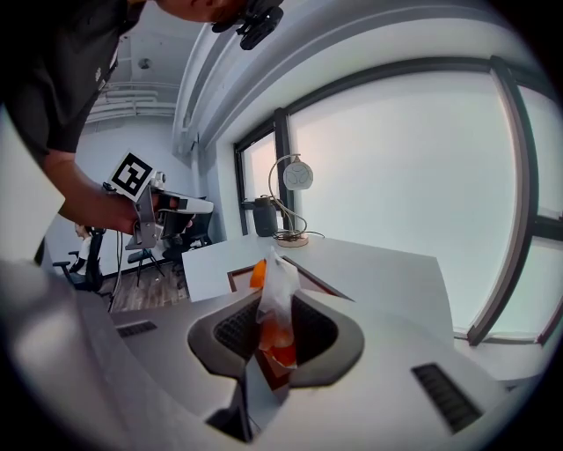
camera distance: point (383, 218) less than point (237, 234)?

yes

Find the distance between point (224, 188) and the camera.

Seen from the camera, point (224, 188) lies at a depth of 66.5 inches.

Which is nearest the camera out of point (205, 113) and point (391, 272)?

Between point (205, 113) and point (391, 272), the one that comes first in depth is point (391, 272).

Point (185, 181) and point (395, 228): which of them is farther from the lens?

Between point (185, 181) and point (395, 228), the object deeper in the scene is point (185, 181).

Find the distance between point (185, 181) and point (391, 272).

Point (185, 181) and point (391, 272) are 116.0 inches apart.

